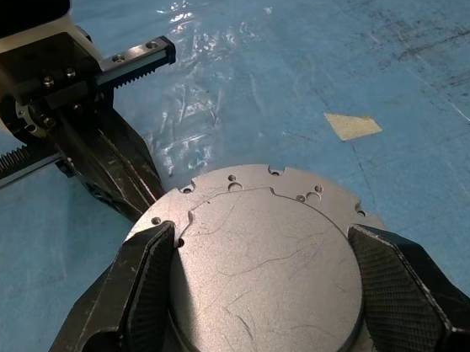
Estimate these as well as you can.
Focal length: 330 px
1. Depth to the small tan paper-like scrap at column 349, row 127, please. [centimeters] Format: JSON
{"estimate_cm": 20.5}
